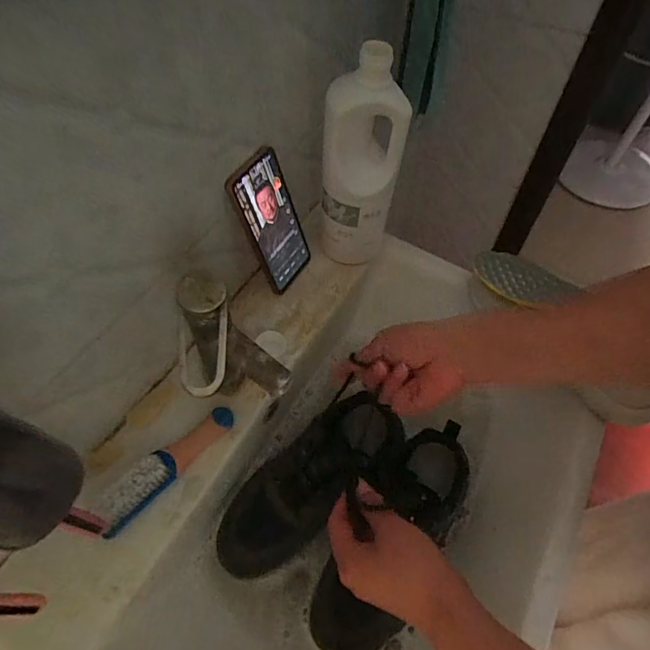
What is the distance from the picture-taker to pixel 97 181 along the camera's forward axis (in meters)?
0.329

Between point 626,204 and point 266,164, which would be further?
point 626,204

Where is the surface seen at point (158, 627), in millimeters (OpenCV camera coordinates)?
(-162, 294, 433)

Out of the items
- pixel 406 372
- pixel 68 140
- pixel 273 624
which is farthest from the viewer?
pixel 273 624

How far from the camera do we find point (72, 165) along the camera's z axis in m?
0.307

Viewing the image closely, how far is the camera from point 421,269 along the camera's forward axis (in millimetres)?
623

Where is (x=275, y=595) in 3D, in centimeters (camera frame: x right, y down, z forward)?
(-5.5, 30.0, 49.3)

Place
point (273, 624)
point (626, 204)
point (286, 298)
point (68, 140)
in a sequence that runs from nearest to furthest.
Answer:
point (68, 140) → point (273, 624) → point (286, 298) → point (626, 204)

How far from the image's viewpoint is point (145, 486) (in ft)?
1.404

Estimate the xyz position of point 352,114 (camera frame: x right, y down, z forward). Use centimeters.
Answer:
(2.8, -21.3, 45.0)

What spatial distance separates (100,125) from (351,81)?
0.790 ft

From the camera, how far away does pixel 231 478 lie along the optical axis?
50.1 cm

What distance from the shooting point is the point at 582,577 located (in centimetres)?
56.3

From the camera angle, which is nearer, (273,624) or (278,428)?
(273,624)

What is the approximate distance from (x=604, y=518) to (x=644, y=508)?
0.094 metres

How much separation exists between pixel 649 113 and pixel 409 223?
1.322 m

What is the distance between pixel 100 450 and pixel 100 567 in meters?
0.112

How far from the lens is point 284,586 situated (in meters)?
0.499

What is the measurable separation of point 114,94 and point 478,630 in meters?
0.445

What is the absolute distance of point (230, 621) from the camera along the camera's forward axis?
1.526 feet

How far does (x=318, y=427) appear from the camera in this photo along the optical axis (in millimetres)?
512

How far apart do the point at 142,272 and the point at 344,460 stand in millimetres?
293

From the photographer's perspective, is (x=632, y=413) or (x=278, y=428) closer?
(x=632, y=413)
